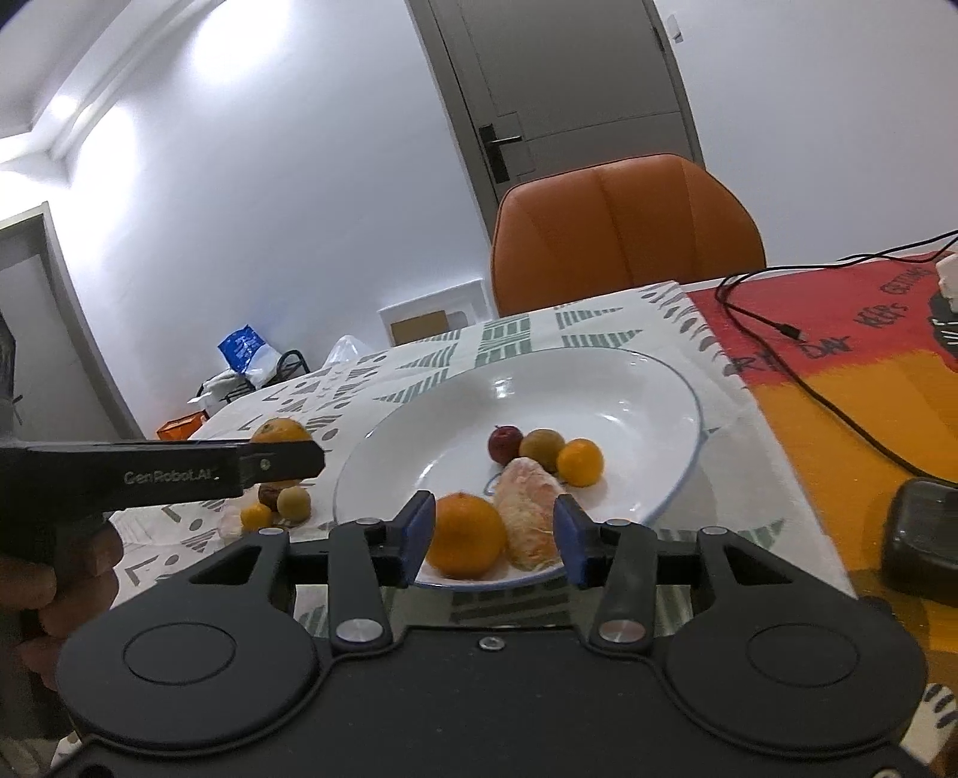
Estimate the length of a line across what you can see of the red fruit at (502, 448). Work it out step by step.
Physical size ≈ 2.4 cm
Edge pixels: (499, 464), (509, 425)
Size in pixels = √((509 − 499)² + (464 − 425)²) = 40 px
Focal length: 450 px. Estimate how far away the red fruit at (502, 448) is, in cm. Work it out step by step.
Depth = focal length × physical size / size in pixels = 450 × 2.4 / 40 = 27.0 cm
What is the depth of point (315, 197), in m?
1.64
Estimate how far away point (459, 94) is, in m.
1.41
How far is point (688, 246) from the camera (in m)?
0.70
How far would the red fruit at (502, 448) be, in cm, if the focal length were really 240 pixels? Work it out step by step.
Depth = focal length × physical size / size in pixels = 240 × 2.4 / 40 = 14.4 cm
